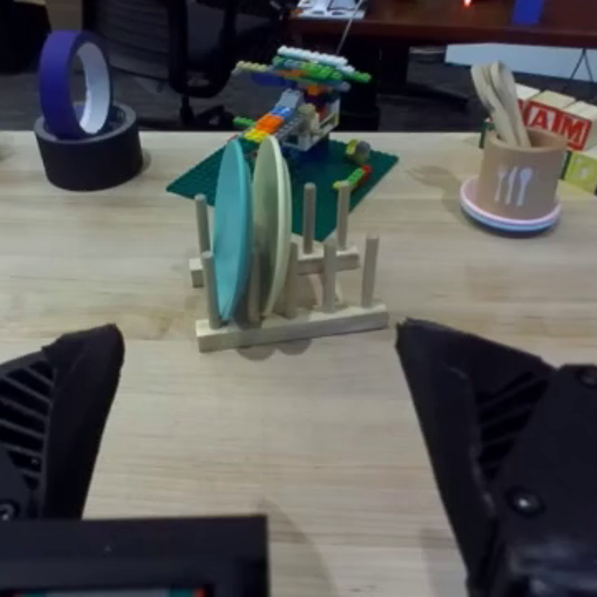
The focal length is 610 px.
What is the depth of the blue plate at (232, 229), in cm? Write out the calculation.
True span: about 10.6 cm
Edges: (229, 319), (236, 140)
Span in the image = sqrt((236 - 229)^2 + (319 - 140)^2) = 179 px
Distance = focal length * true span / span in the image = 610 * 10.6 / 179 = 36.1 cm
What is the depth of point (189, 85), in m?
1.915
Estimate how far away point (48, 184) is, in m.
0.566
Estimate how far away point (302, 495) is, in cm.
31.5
